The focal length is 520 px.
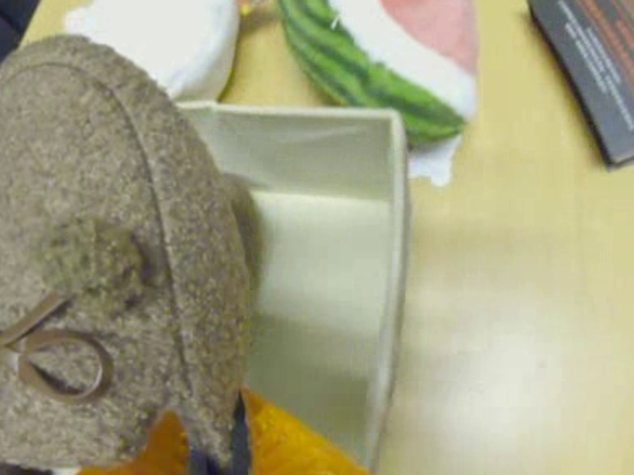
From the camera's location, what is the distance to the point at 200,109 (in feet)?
0.843

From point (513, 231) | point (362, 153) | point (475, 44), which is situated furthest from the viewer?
point (513, 231)

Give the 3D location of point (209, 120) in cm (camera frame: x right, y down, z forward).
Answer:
(-5.7, -7.1, 27.0)

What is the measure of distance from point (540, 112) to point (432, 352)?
0.758ft

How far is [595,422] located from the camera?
31.4cm

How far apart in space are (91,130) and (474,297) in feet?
0.998

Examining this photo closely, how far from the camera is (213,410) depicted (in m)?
0.120

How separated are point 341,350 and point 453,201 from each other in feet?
0.485

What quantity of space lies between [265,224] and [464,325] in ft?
0.556

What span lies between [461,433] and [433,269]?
0.138 metres

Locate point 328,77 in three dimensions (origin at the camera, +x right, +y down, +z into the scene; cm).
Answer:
(0.9, -12.1, 33.2)

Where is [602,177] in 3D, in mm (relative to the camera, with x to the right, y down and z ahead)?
(227, -45, 366)

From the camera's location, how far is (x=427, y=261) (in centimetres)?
37.3

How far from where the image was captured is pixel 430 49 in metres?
0.305

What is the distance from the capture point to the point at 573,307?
1.126 feet

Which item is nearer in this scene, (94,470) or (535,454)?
(94,470)

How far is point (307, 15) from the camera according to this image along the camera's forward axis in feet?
1.040

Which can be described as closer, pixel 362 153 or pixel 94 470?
pixel 94 470

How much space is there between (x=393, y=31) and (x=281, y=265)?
0.200m

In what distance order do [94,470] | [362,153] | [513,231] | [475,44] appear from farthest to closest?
[513,231] > [475,44] > [362,153] > [94,470]

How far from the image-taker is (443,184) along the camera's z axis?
15.28 inches

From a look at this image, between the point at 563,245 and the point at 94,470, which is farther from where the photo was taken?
the point at 563,245

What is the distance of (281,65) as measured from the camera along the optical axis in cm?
44.9
